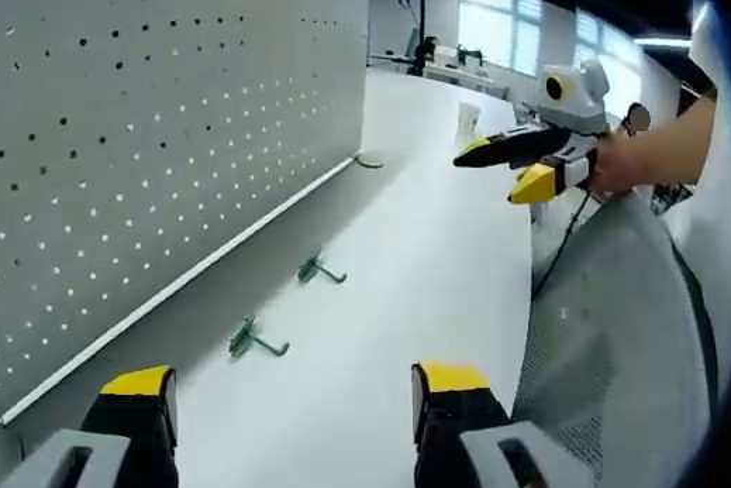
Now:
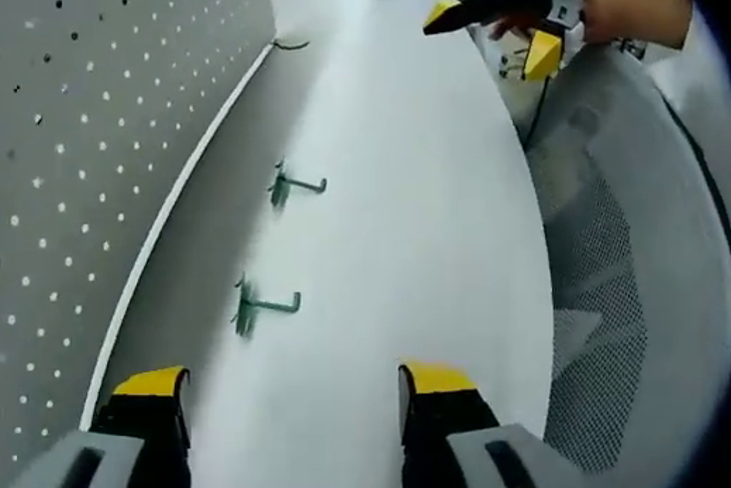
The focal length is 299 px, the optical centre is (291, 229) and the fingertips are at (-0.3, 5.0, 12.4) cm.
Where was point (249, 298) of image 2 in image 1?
[251, 332]
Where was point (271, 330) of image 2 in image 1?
[256, 363]
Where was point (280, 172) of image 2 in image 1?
[314, 258]
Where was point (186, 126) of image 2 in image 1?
[245, 208]
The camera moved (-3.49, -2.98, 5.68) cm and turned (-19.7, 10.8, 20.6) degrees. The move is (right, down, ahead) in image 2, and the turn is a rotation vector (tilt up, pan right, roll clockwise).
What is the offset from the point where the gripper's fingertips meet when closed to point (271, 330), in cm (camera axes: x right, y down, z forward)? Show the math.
Match in image 1: (256, 363)
Lens distortion: too large to triangulate
Depth by eye ~ 19.9 cm
Right of the camera ~ -1.4 cm
Down from the camera ~ 7.0 cm
Offset = (right, down, depth) - fingertips = (-1.4, 7.0, 19.9) - (-0.3, 5.0, 12.4) = (-1.1, 2.0, 7.5) cm
If I closed now, would that point be between the fingertips? no
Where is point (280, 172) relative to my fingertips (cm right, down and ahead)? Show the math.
Match in image 1: (314, 258)
Lens distortion: small
With the camera's turn undone = (314, 258) rotated by (19.7, -10.8, -20.6) degrees = (248, 155)
Parallax in x = 248 - 280 = -32 px
Pixels from centre = 248 - 291 = -43 px
Depth = (focal length * move right - pixels from centre * move ahead) / parallax = (299 * (-3.49) - (-43) * 5.68) / (-32) = (-1043.51 - (-244.24)) / (-32) = -799.27 / (-32) = 25.0 cm
Right of the camera = (x - centre x) * depth / focal length = (280 - 291) * 25.0 / 299 = -0.9 cm
Down from the camera = (y - centre y) * depth / focal length = (172 - 229) * 25.0 / 299 = -4.8 cm
Offset = (right, down, depth) - fingertips = (-0.9, -4.8, 25.0) - (-0.3, 5.0, 12.4) = (-0.6, -9.8, 12.6) cm
If I closed now, would that point be between the fingertips? no
